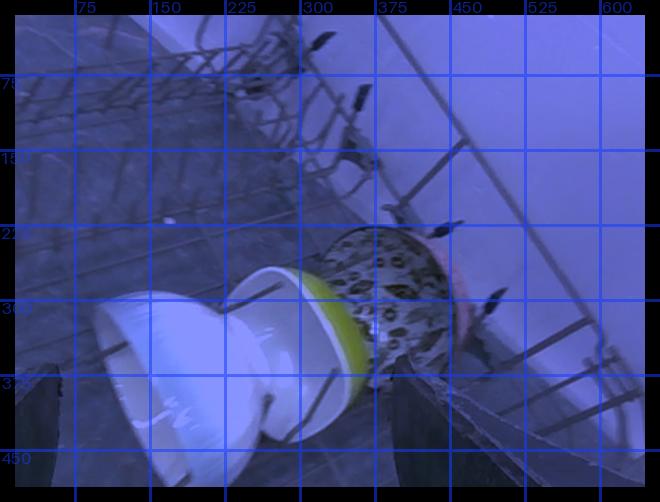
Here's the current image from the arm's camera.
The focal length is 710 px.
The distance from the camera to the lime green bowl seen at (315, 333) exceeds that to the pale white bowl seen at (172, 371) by 4 inches.
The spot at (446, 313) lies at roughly 19 inches from the camera.
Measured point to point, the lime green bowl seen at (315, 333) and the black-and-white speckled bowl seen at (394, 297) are 3 inches apart.
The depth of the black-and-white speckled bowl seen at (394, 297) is 19 inches.
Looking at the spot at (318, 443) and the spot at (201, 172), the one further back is the spot at (201, 172).
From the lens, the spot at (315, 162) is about 24 inches away.
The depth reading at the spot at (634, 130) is 21 inches.
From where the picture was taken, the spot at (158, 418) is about 16 inches away.
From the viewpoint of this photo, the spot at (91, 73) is 24 inches away.
